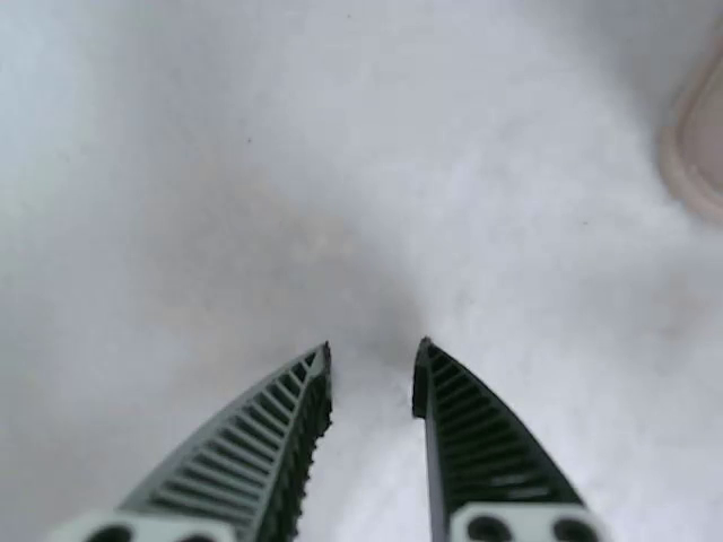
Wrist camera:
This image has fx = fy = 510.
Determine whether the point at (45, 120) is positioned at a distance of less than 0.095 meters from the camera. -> No
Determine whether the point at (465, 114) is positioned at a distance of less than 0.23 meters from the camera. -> Yes
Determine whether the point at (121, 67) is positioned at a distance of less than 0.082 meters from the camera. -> No
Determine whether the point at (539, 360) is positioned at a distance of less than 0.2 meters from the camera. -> Yes
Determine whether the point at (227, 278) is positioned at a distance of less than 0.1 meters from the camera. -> No
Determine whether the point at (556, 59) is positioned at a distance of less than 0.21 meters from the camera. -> Yes
